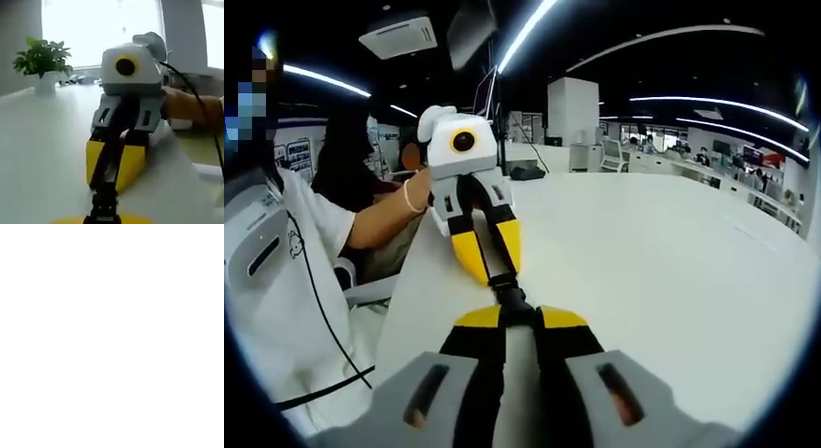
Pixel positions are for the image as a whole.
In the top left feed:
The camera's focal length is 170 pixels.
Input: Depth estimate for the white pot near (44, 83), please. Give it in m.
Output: Seen from the camera, the white pot near (44, 83) lies at a depth of 0.935 m.
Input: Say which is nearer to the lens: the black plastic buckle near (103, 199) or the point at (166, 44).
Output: Of the black plastic buckle near (103, 199) and the point at (166, 44), the lower depth value goes to the black plastic buckle near (103, 199).
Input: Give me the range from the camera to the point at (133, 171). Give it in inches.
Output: The depth of the point at (133, 171) is 6.2 in.
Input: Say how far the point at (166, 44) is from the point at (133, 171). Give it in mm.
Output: The estimated distance from the point at (133, 171) to the point at (166, 44) is 2306 mm.
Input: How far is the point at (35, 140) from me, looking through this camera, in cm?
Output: From where the picture was taken, the point at (35, 140) is about 29.4 cm away.
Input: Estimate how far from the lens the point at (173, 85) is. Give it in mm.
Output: Looking through the camera, the point at (173, 85) is about 2018 mm away.
